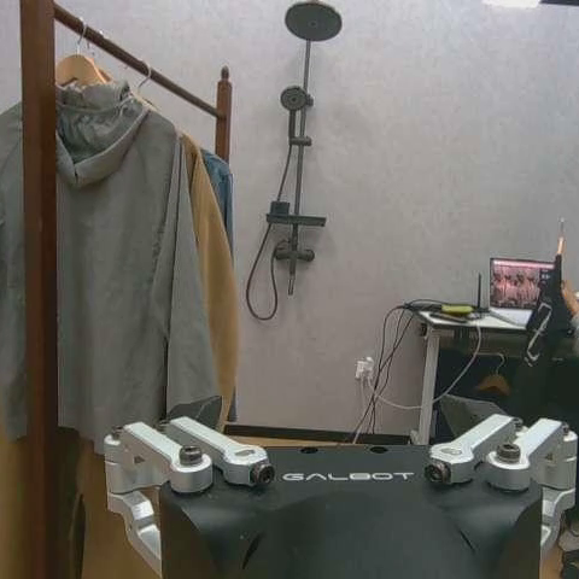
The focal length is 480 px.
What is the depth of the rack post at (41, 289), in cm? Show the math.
Actual size ≈ 5.0 cm
Edges: (25, 289), (55, 289)
Size in pixels = 55 - 25 = 30 px
Distance = focal length · actual size / size in pixels = 480 · 5.0 / 30 = 80.0 cm
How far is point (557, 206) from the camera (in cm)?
229.6
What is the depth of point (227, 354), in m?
0.999
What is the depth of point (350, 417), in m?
2.432
